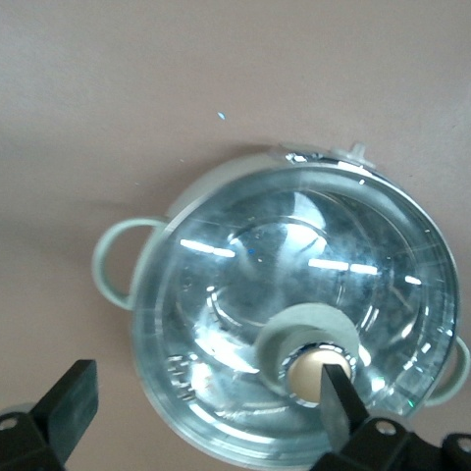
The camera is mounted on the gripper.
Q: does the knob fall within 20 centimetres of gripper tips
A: yes
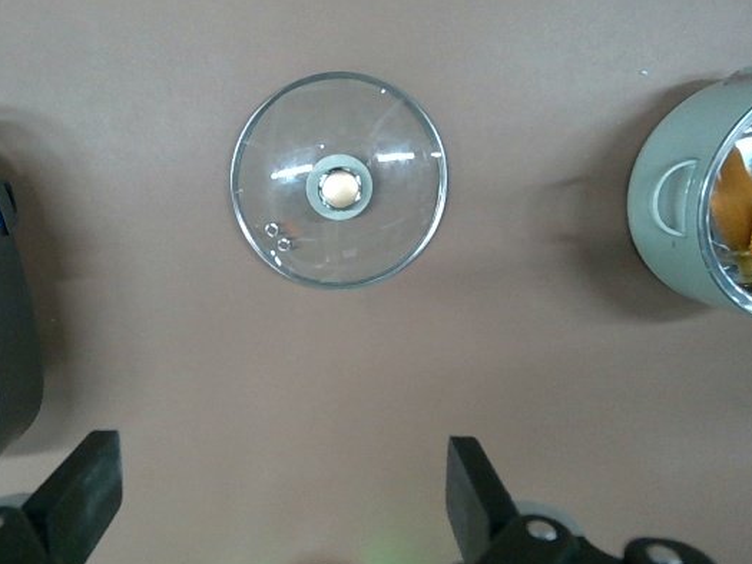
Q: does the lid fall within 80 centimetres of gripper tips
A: yes
